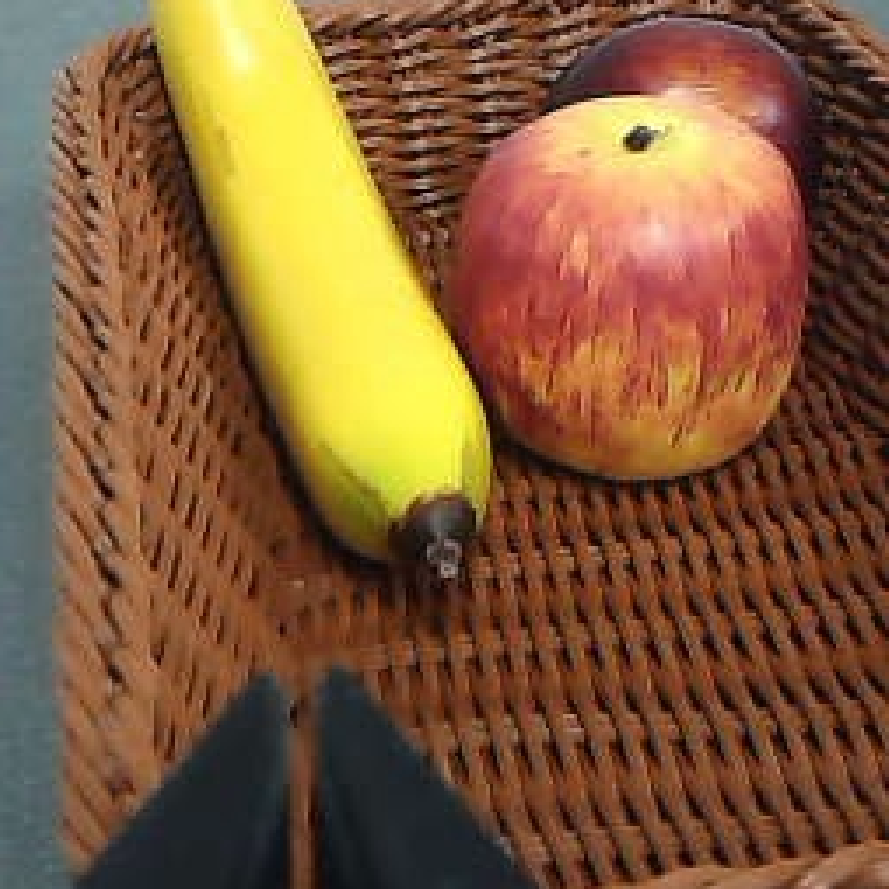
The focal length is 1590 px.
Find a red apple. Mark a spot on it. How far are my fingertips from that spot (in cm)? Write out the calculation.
Where the fingertips would meet: at (315, 720), depth ≈ 12.3 cm
Red apple: at (631, 239), depth ≈ 29.1 cm
Forward = object depth − fingertip depth = 29.1 − 12.3 = 16.8 cm
Right of the fingertips ≈ 5.9 cm
Down from the fingertips ≈ -4.8 cm
Distance = √(forward² + right² + down²) = √(16.8² + 5.9² + (-4.8)²) = 18.4 cm
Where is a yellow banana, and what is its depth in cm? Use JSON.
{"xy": [365, 379], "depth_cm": 28.7}
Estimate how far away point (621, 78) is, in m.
0.354
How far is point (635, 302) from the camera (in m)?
0.291
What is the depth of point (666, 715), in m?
0.273
